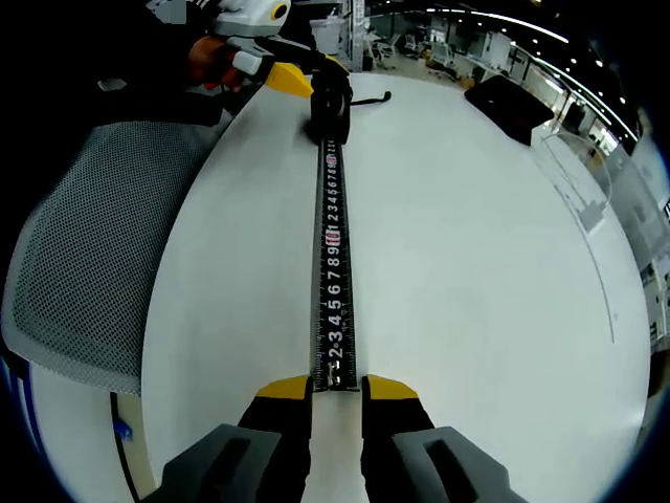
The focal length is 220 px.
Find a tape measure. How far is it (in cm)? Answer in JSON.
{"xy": [333, 337], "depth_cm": 12.8}
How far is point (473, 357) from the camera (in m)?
0.130
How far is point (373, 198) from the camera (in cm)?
19.3
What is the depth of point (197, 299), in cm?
15.0
